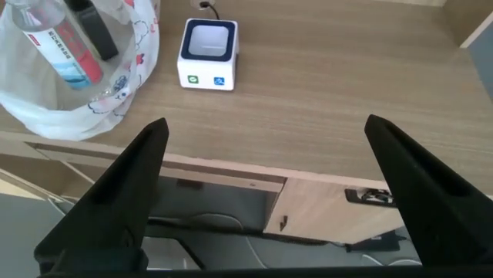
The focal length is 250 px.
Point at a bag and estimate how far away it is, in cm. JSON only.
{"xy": [62, 115], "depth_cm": 33.3}
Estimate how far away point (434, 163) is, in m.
0.084
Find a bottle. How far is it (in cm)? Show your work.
Location: (40, 18)
Edge pixels: (40, 52), (72, 24)
Apparent size = sqrt((72 - 40)^2 + (52 - 24)^2) = 43 px
Real size ≈ 5.4 cm
Distance from the camera = focal length * real size / apparent size = 250 * 5.4 / 43 = 31.4 cm
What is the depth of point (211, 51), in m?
0.429
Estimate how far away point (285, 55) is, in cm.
51.5
